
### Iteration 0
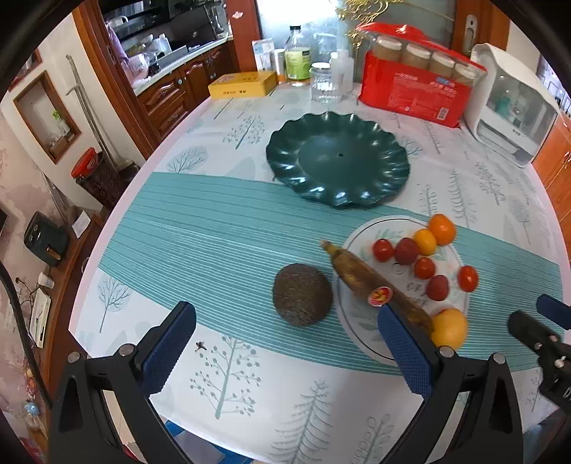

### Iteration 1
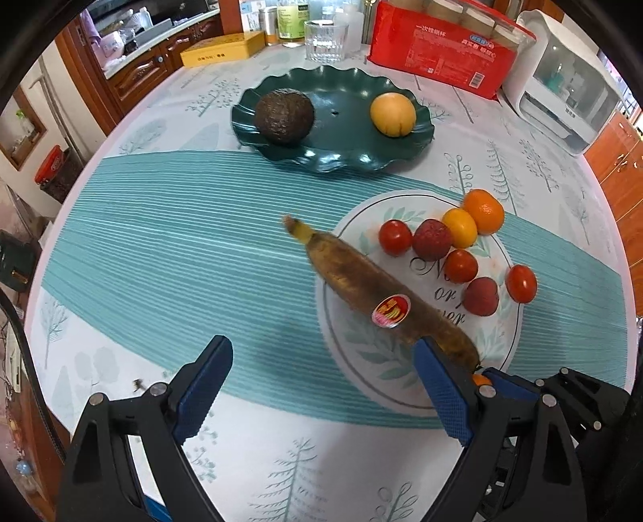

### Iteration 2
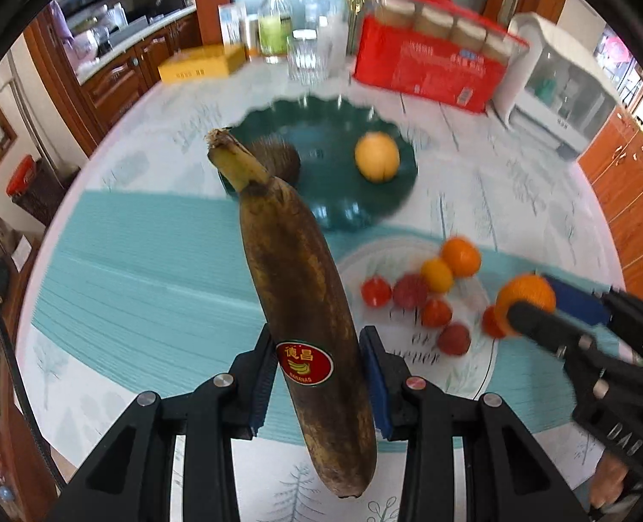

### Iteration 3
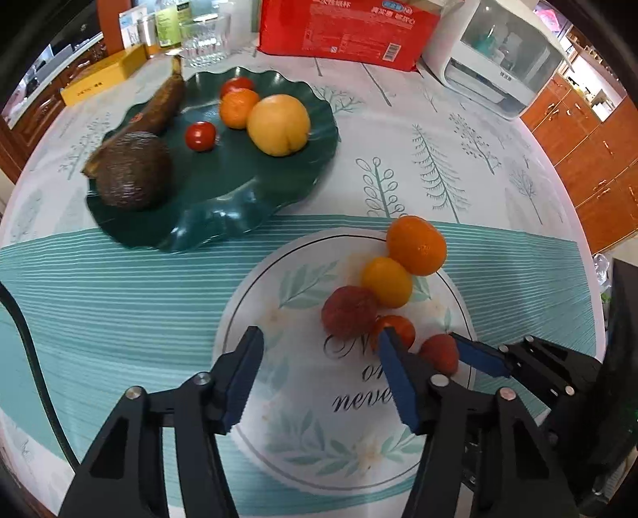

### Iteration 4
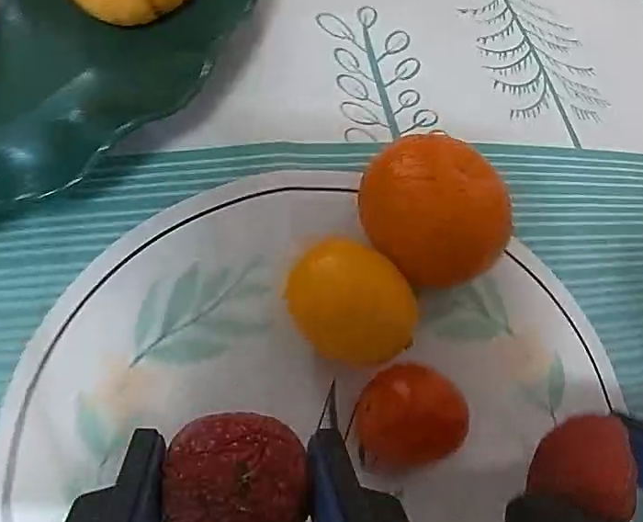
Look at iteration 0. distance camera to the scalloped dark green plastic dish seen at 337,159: 13.4 inches.

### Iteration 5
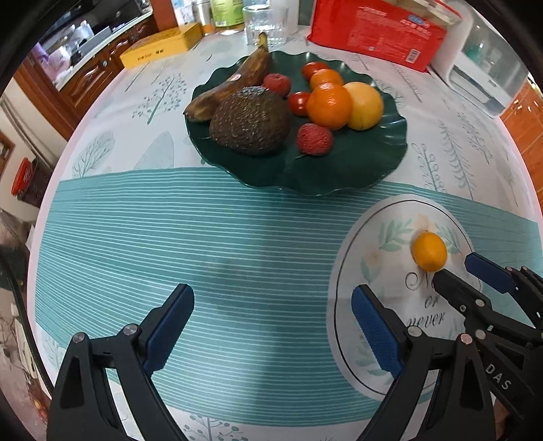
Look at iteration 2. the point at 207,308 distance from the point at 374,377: 7.4 inches.
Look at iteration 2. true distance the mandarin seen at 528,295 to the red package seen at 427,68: 17.1 inches.
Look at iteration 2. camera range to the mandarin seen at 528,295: 4.2 inches.
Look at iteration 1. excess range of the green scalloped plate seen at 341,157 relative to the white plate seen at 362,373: 2.4 inches.
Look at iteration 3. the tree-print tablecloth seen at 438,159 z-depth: 9.4 inches.
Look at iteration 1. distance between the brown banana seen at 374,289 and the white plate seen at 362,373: 2.5 inches.
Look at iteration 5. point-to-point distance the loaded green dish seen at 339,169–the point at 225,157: 3.9 inches.
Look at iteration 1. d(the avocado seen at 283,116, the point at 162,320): 8.2 inches.
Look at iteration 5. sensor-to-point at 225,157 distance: 6.4 inches.
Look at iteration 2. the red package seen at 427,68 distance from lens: 13.4 inches.
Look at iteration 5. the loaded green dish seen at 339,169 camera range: 6.8 inches.
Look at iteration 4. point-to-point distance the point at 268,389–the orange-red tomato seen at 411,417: 1.7 inches.
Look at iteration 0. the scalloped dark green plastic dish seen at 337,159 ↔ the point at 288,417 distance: 14.7 inches.
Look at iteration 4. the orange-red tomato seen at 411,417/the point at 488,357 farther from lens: The point at 488,357.
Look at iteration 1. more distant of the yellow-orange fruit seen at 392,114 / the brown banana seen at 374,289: The yellow-orange fruit.
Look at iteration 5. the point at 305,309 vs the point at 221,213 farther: The point at 221,213.
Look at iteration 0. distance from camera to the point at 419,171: 12.9 inches.
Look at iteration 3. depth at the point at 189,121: 7.6 inches.
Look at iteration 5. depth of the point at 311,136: 6.2 inches.
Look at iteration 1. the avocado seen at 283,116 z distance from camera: 7.6 inches.
